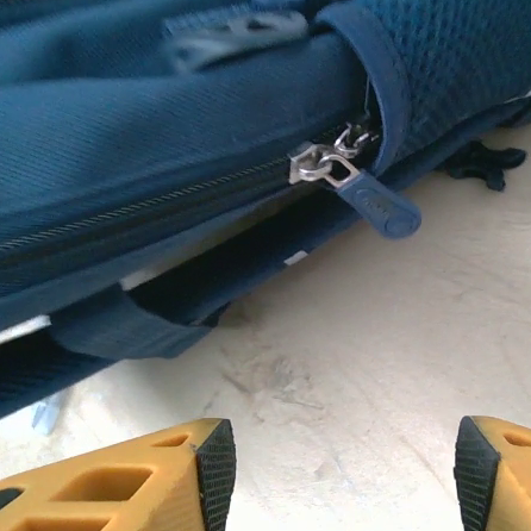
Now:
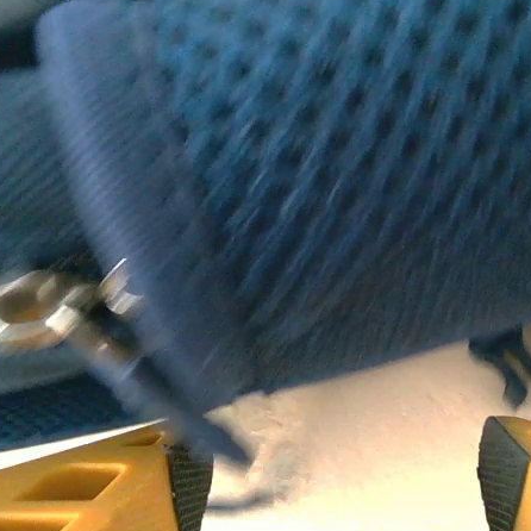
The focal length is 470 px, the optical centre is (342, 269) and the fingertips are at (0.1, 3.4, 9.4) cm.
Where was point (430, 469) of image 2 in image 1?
[409, 309]
